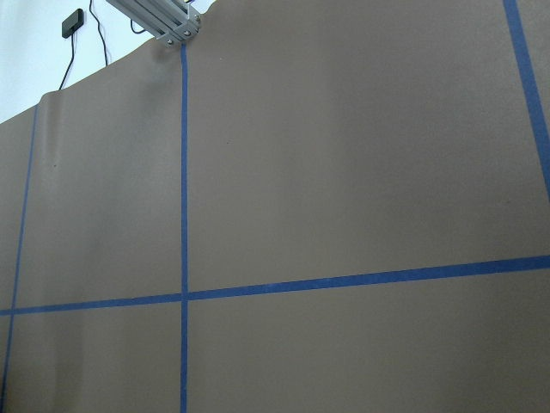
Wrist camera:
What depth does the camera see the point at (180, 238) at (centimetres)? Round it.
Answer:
51 centimetres
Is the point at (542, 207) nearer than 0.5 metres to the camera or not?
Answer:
yes
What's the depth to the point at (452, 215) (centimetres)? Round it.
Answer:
35 centimetres
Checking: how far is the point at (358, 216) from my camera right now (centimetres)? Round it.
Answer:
40 centimetres
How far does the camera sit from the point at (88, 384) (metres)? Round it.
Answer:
0.55 metres
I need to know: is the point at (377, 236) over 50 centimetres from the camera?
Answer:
no
